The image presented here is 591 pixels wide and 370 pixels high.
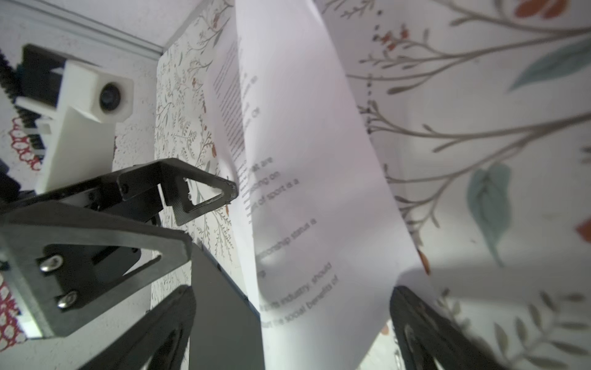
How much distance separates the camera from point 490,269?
0.075 metres

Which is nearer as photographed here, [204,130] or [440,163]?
[440,163]

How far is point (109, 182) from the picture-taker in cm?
15.7

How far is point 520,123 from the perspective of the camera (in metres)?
0.069

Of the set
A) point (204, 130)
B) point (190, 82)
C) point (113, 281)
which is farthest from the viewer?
point (190, 82)

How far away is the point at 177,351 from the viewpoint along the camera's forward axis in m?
0.082

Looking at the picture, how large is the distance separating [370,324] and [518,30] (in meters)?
0.125

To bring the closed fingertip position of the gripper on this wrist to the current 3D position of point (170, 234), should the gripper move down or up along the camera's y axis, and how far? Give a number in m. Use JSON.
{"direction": "up", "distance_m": 0.023}

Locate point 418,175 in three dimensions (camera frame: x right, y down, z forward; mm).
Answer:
(55, -2, 91)

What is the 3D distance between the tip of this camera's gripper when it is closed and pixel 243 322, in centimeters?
13.9

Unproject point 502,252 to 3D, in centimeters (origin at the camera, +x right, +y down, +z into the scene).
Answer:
(7.3, 2.4, 7.2)

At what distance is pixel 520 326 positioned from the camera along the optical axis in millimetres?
70

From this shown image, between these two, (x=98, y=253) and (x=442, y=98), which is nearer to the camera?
(x=442, y=98)

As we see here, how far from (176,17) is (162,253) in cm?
46.7

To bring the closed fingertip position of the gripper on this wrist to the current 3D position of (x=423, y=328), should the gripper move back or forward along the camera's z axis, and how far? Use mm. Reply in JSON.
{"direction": "back", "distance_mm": 22}

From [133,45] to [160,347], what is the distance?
2.246 ft

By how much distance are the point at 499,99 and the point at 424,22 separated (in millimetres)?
44

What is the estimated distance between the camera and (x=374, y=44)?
0.348 feet

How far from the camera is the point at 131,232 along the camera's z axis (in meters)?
0.106

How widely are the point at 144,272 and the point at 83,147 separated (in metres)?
0.101

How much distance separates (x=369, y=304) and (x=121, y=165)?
0.694m

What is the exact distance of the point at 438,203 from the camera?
86 millimetres

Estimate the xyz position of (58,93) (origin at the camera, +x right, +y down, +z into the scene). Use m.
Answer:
(-0.142, -0.049, 0.124)

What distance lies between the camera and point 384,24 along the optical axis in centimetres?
10.2

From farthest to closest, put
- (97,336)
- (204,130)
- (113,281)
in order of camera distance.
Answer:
1. (97,336)
2. (204,130)
3. (113,281)

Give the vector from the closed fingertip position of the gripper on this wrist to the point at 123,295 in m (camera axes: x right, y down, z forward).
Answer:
(-0.093, 0.009, 0.020)

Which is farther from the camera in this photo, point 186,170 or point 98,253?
point 186,170
